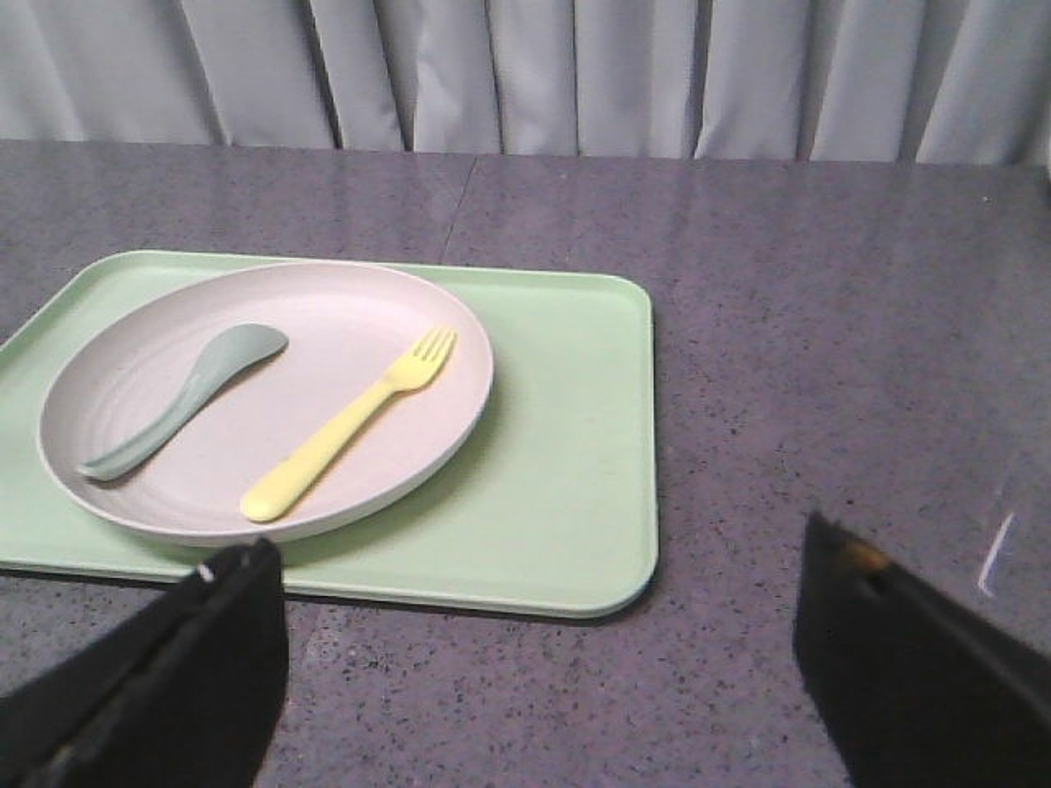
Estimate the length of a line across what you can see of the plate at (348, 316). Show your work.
Real size ≈ 21.9 cm
Edges: (39, 442), (491, 367)
Apparent size = √((491 − 39)² + (442 − 367)²) = 458 px
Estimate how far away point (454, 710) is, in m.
0.31
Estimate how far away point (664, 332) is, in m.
0.51
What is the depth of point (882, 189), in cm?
66.6
